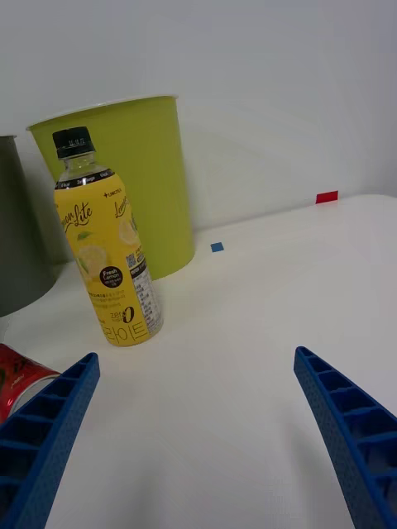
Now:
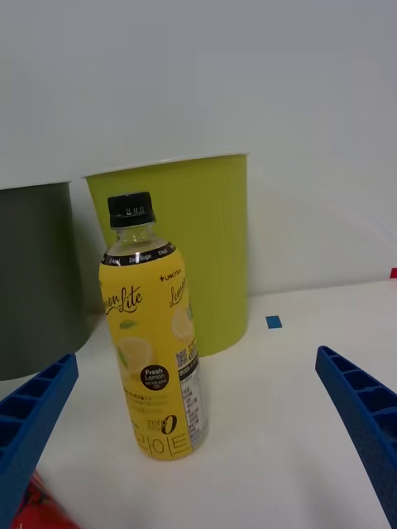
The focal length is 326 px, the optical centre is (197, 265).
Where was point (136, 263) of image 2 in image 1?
[84, 184]
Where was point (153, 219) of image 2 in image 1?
[93, 149]
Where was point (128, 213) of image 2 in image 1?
[71, 144]
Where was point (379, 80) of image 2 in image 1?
[289, 21]
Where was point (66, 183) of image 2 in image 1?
[11, 138]
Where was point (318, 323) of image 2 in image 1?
[252, 243]
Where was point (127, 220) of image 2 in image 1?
[71, 150]
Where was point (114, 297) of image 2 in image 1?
[69, 215]
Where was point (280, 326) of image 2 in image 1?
[223, 249]
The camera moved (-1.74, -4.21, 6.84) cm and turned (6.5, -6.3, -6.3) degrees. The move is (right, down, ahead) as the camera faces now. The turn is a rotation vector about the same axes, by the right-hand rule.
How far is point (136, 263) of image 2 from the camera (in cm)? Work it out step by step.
Match in image 1: (84, 184)
Lens distortion: small
Without the rotation = (84, 184) rotated by (-6.5, 6.3, 6.3) degrees = (132, 215)
Disparity in y = 215 − 263 = -48 px
Pixels from centre = 215 − 265 = -50 px
Depth = (focal length × move down − pixels from centre × move ahead) / disparity = (326 × (-4.21) − (-50) × 6.84) / (-48) = (-1372.46 − (-342)) / (-48) = -1030.46 / (-48) = 21.5 cm
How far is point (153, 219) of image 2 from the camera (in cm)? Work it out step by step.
Match in image 1: (93, 149)
Lens distortion: small
Without the rotation = (93, 149) rotated by (-6.5, 6.3, 6.3) degrees = (145, 184)
Disparity in y = 184 − 219 = -35 px
Pixels from centre = 184 − 265 = -81 px
Depth = (focal length × move down − pixels from centre × move ahead) / disparity = (326 × (-4.21) − (-81) × 6.84) / (-35) = (-1372.46 − (-554.04)) / (-35) = -818.42 / (-35) = 23.4 cm
